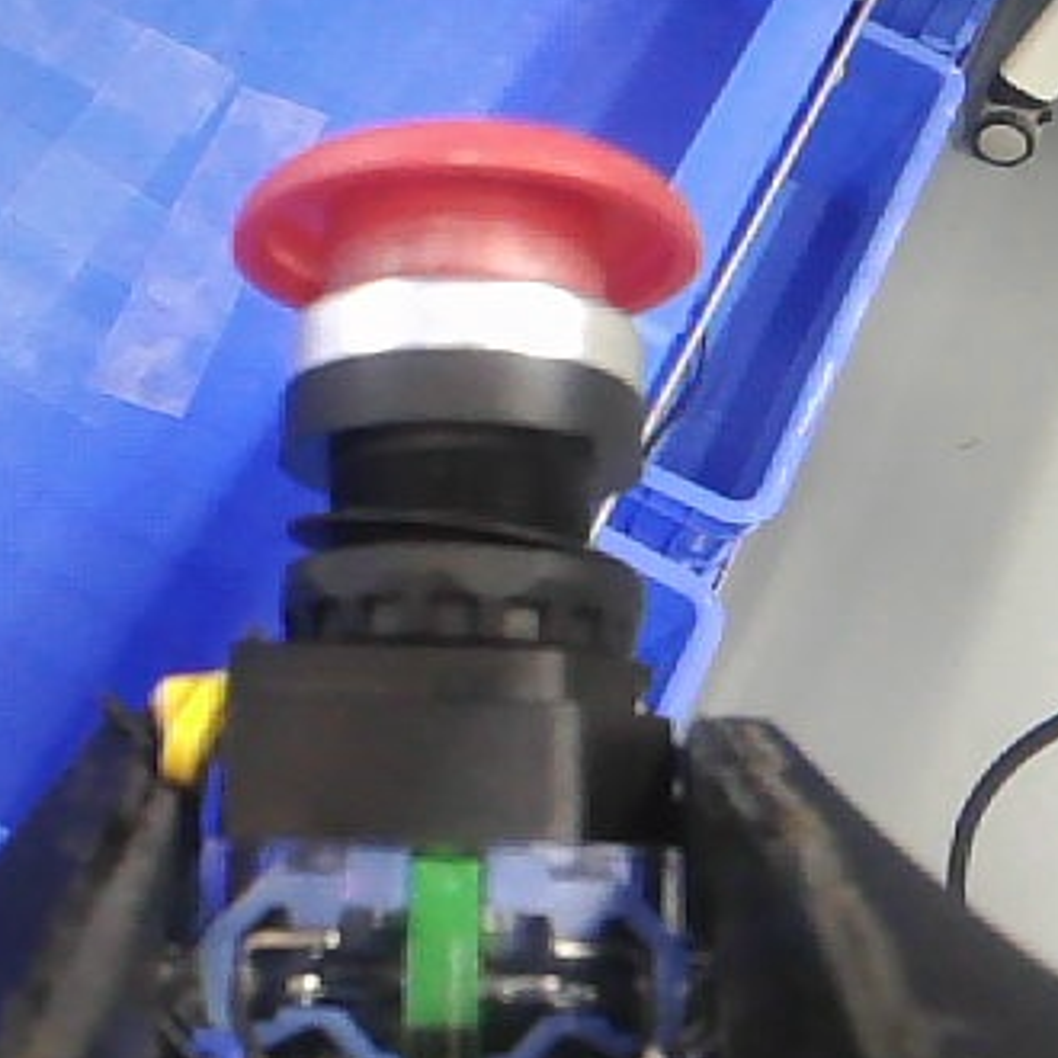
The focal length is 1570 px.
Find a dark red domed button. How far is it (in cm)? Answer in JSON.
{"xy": [415, 200], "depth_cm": 12.0}
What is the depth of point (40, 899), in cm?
8.8
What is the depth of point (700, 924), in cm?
10.8
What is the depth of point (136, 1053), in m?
0.095
